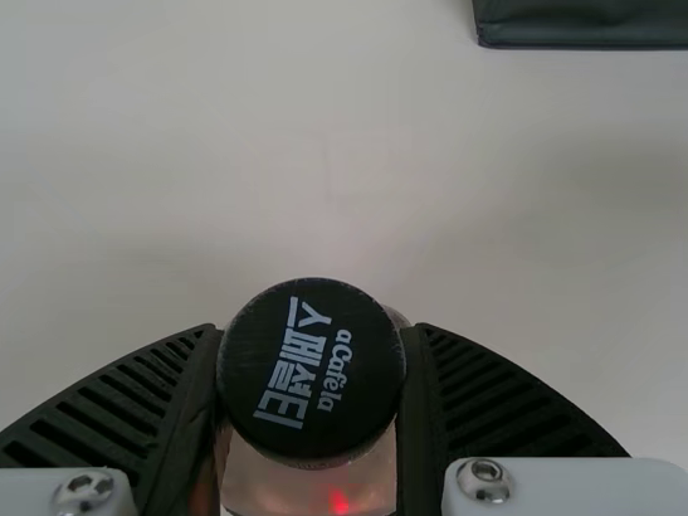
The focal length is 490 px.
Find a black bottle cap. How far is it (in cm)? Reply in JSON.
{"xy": [311, 364], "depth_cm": 10.1}
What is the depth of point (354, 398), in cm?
9.8
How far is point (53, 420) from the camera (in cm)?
8.3
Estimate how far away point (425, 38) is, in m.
0.37
